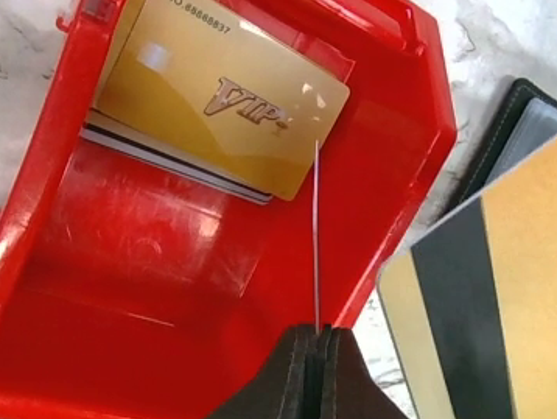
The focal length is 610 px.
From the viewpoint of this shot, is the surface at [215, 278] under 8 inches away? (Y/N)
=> N
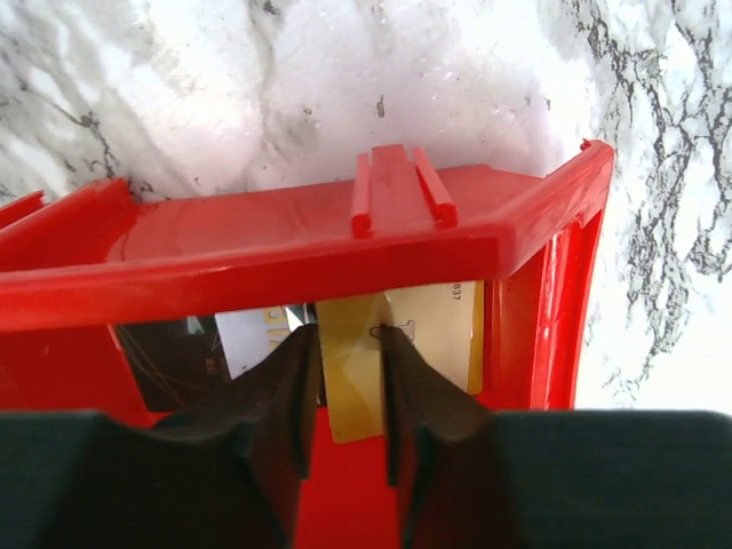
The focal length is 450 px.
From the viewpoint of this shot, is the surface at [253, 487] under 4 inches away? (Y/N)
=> Y
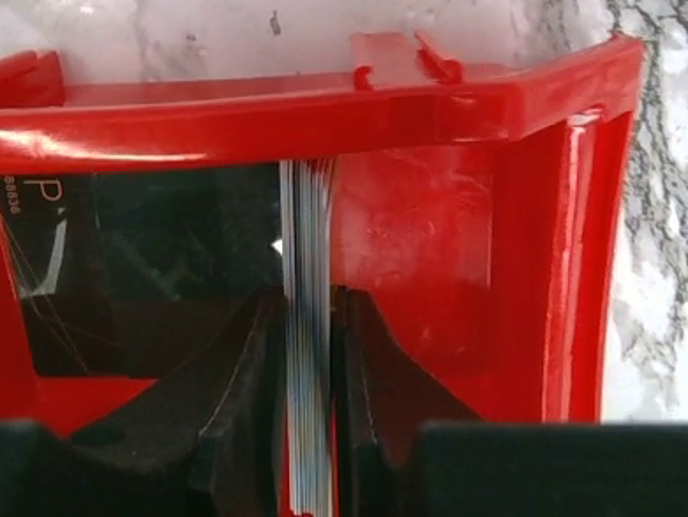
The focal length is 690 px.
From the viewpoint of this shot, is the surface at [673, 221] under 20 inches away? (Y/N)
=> Y
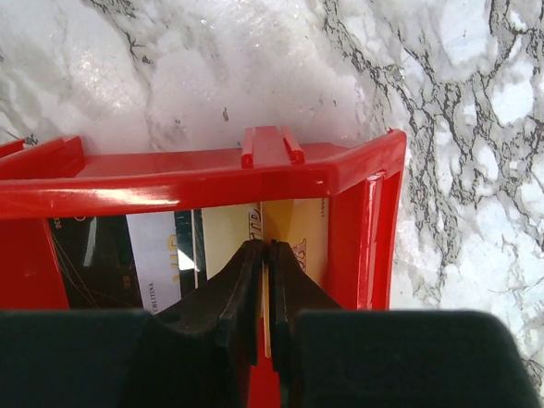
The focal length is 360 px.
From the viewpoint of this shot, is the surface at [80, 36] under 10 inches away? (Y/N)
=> Y
